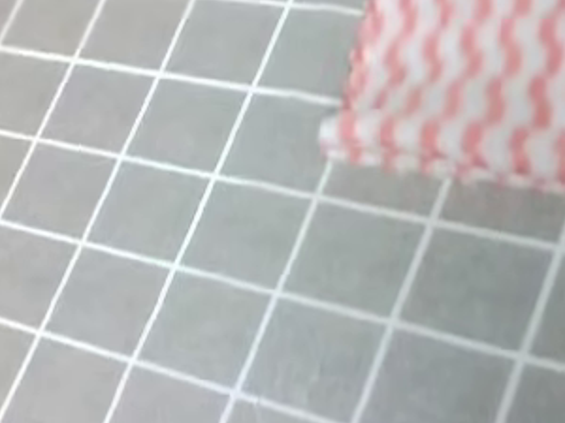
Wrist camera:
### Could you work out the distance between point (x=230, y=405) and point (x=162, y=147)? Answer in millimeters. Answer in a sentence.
A straight line from point (x=230, y=405) to point (x=162, y=147) would be 112 millimeters long.

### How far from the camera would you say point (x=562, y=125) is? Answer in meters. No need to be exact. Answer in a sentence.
The camera is separated from point (x=562, y=125) by 0.37 meters.

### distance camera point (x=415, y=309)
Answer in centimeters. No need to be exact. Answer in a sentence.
From the viewpoint of this photo, point (x=415, y=309) is 37 centimeters away.

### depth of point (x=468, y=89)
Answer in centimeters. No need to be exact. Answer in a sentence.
Along the camera's viewing axis, point (x=468, y=89) is 40 centimeters out.

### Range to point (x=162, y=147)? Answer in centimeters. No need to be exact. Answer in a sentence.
In camera coordinates, point (x=162, y=147) has a depth of 45 centimeters.

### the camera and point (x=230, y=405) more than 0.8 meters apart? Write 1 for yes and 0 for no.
0

